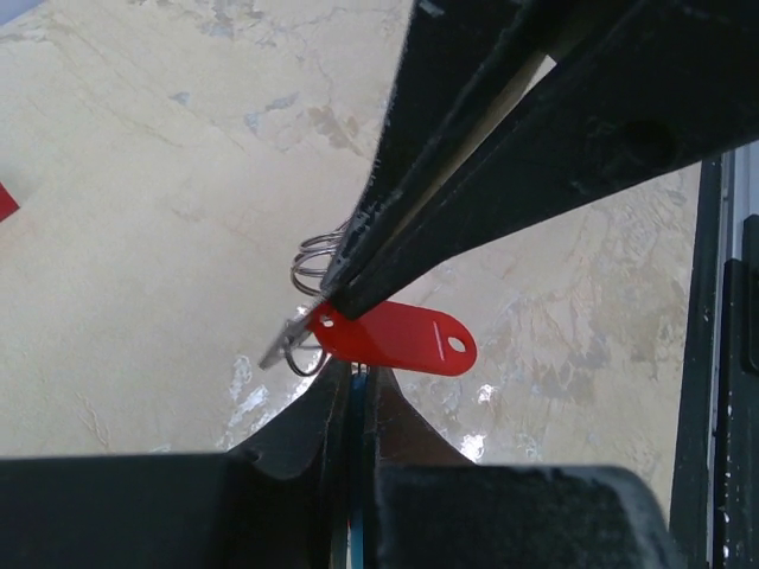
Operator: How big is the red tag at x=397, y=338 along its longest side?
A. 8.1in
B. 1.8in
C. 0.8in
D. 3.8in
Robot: B
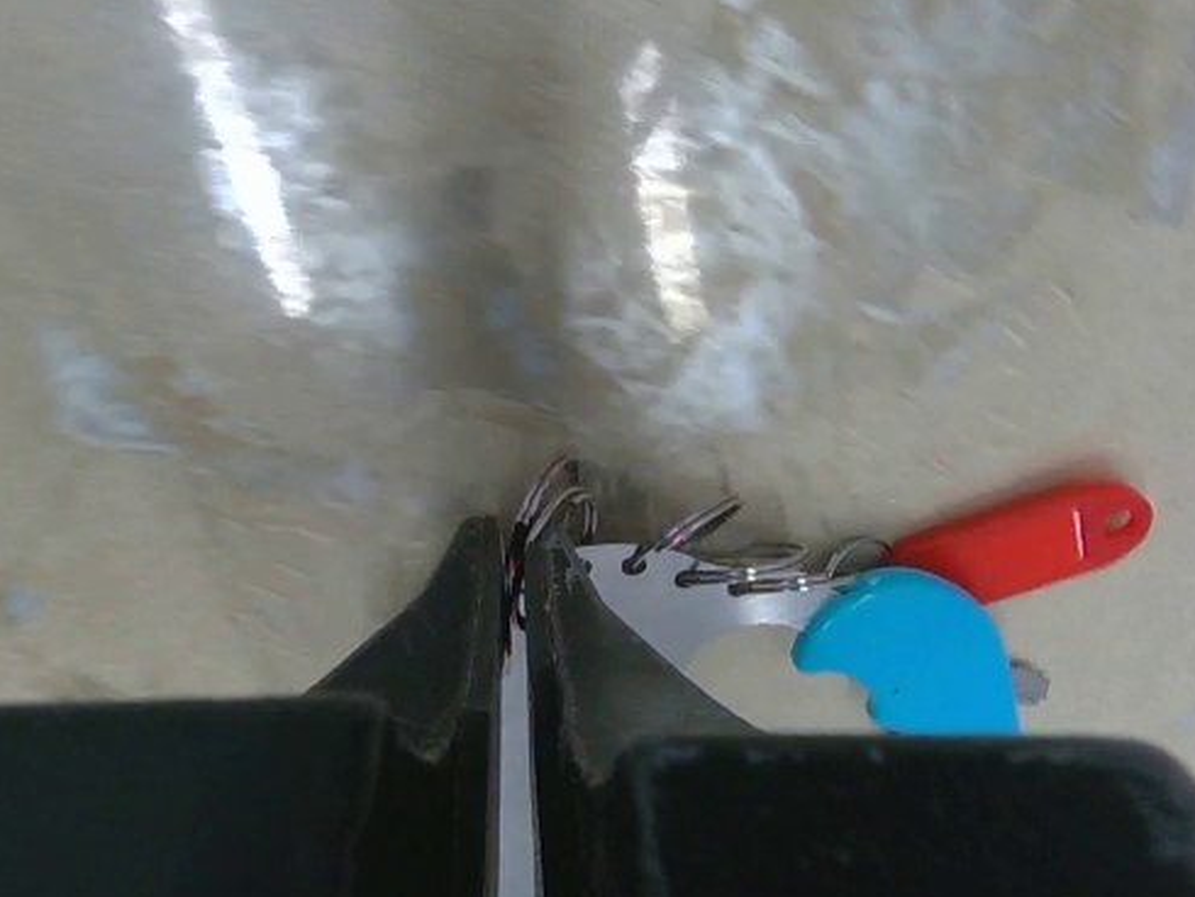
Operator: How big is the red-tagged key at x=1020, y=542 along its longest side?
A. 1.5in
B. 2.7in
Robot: A
